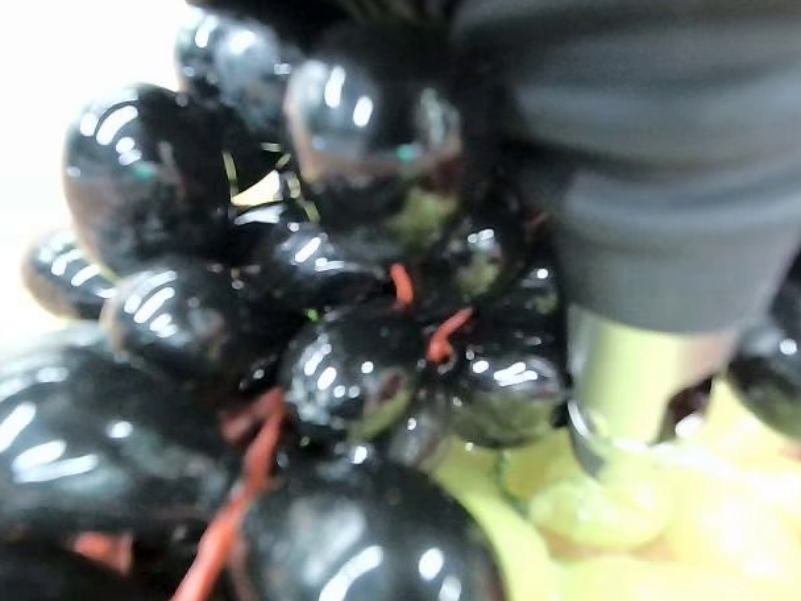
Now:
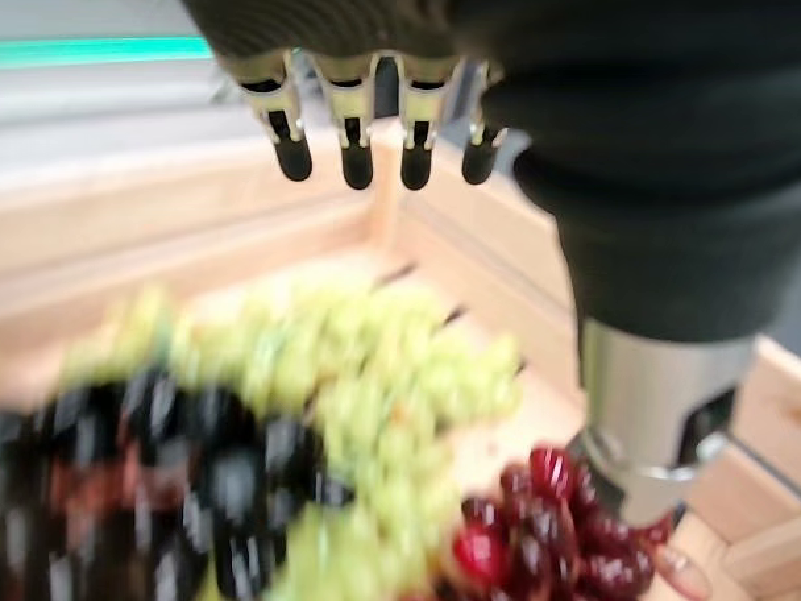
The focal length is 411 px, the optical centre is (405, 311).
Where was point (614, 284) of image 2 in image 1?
on the gripper
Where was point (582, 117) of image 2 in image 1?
on the gripper
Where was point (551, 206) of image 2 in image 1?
on the gripper
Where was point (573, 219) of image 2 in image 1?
on the gripper
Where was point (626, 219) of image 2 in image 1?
on the gripper
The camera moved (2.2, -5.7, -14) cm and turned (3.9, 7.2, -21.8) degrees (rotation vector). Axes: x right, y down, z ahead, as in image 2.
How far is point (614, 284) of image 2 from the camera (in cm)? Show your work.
Match in image 1: it moves with the camera, so can't triangulate
Depth by eye ≈ 6.3 cm
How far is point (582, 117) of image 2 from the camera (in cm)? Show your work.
Match in image 1: it moves with the camera, so can't triangulate
Depth by eye ≈ 5.0 cm
